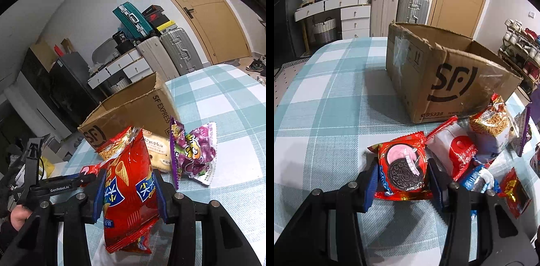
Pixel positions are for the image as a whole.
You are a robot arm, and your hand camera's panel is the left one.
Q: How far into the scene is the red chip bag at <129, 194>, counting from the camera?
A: 8.4 centimeters
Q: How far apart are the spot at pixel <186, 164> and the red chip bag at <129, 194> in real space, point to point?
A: 7.9 centimeters
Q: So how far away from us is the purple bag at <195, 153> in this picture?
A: 12.3 centimeters
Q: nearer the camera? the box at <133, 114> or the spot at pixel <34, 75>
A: The box at <133, 114>
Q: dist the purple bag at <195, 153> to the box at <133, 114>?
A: 11.4 centimeters
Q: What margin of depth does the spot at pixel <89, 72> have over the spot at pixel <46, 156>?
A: 75.2 centimeters
